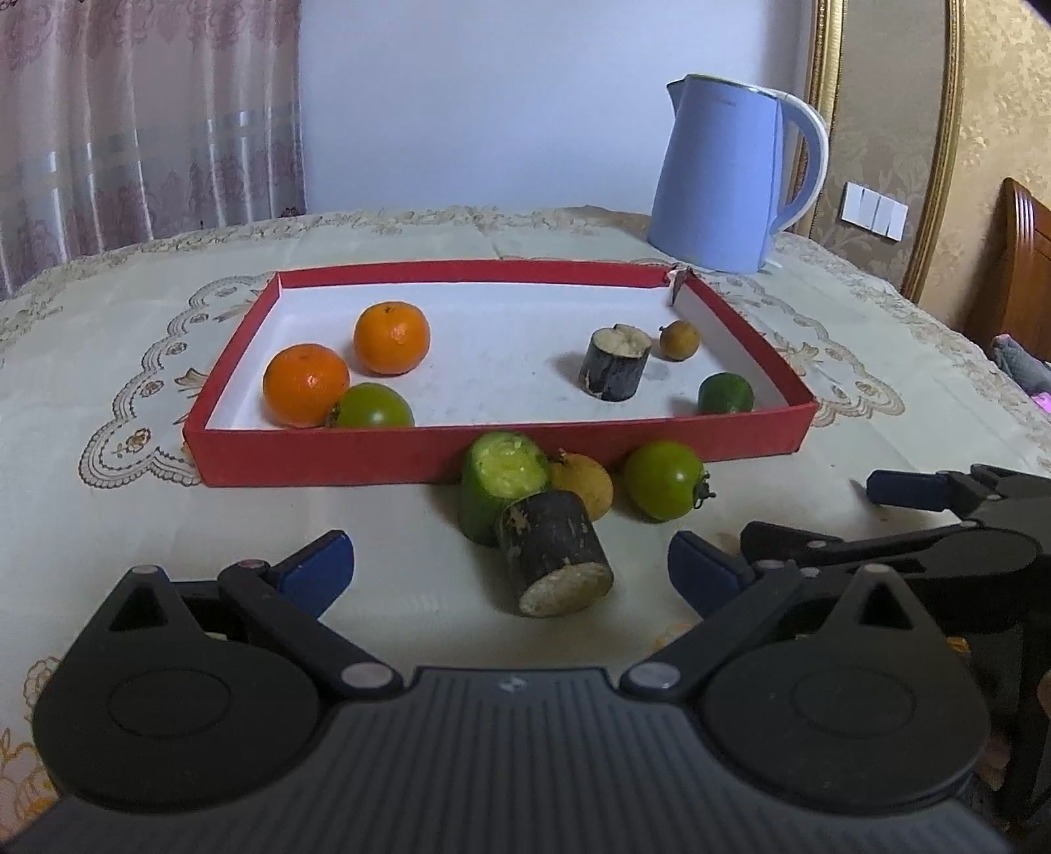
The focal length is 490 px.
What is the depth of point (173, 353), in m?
0.283
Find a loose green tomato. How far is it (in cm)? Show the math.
Pixel: (664, 480)
Edges: (629, 502), (699, 459)
Apparent size = √((699 − 629)² + (502 − 459)²) = 82 px
Real size ≈ 3.4 cm
Distance = focal length × real size ÷ apparent size = 490 × 3.4 ÷ 82 = 20.3 cm
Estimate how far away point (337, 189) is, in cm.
114.8
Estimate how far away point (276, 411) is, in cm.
21.6
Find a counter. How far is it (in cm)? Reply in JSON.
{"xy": [368, 526], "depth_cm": 18.8}
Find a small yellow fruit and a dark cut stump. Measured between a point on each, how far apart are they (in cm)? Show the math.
Small yellow fruit: at (585, 483), depth ≈ 18.9 cm
Dark cut stump: at (556, 559), depth ≈ 14.8 cm
Difference across the image ≈ 2.4 cm
Depth difference = 18.9 − 14.8 = 4.1 cm
Total distance = √(difference across the image² + depth difference²) = √(2.4² + 4.1²) = 4.8 cm
